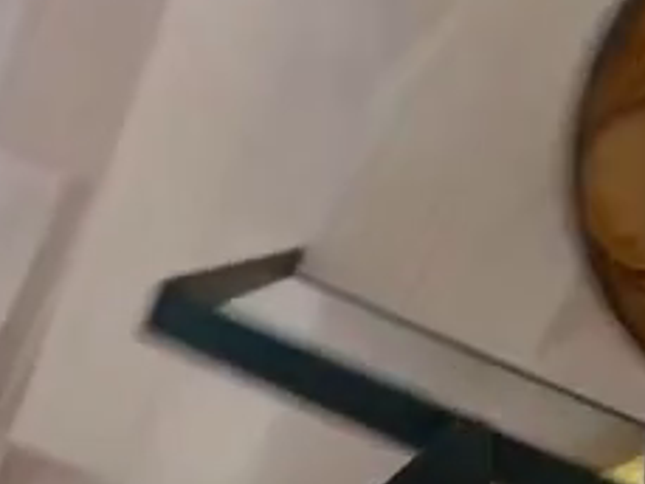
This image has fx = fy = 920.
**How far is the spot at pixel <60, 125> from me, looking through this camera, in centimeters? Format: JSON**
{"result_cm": 36.7}

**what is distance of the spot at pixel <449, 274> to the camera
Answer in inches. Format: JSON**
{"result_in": 13.7}

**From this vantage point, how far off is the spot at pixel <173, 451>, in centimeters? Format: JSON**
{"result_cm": 36.8}

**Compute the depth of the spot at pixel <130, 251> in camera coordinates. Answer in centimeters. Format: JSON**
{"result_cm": 36.6}

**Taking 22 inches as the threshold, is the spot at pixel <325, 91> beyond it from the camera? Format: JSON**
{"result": false}

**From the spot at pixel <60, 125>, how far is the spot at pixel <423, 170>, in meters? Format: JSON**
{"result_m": 0.139}

